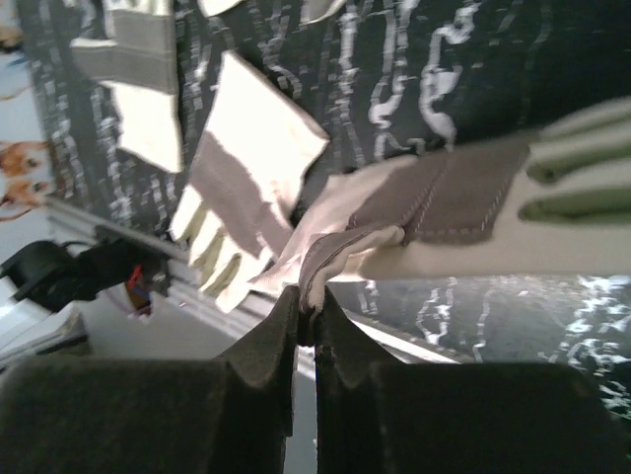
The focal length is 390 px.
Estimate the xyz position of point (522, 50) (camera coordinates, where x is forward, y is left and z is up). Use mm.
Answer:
(225, -121, 112)

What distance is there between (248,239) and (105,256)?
264 mm

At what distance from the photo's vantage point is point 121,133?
0.52 metres

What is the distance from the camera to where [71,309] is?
0.82 metres

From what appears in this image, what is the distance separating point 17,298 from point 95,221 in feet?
0.72

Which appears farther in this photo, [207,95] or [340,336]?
[207,95]

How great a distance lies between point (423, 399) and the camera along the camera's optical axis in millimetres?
31

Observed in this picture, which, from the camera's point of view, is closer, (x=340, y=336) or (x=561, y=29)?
(x=340, y=336)

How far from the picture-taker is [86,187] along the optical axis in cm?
63.2

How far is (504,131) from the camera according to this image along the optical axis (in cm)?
24.2

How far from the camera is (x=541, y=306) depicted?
0.26 metres

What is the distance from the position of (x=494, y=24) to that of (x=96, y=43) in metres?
0.45

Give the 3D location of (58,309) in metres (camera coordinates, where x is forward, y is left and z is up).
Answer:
(0.492, 0.331, -0.088)

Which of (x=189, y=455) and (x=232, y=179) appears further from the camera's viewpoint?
(x=232, y=179)

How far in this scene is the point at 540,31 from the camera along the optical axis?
0.710ft

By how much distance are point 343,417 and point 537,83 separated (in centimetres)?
24.6

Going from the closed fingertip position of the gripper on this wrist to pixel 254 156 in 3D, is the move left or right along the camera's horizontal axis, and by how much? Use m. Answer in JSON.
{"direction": "left", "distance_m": 0.056}

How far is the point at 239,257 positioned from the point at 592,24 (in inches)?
13.77

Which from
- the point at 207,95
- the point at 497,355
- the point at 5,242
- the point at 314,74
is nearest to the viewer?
the point at 497,355

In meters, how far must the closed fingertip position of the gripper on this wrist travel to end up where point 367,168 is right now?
0.18

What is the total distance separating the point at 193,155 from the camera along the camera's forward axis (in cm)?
43.8

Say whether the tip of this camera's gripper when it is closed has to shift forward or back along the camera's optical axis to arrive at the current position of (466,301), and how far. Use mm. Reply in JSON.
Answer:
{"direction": "forward", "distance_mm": 140}

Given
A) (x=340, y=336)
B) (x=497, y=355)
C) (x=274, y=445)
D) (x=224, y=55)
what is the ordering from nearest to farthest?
(x=274, y=445) → (x=340, y=336) → (x=497, y=355) → (x=224, y=55)

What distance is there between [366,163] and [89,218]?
0.55m

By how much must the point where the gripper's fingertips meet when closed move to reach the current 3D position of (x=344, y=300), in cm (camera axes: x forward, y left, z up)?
(21.2, -2.9, -3.6)

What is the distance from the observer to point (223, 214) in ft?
1.39

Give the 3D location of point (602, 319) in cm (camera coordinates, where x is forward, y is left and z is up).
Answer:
(23.8, -17.8, -4.9)
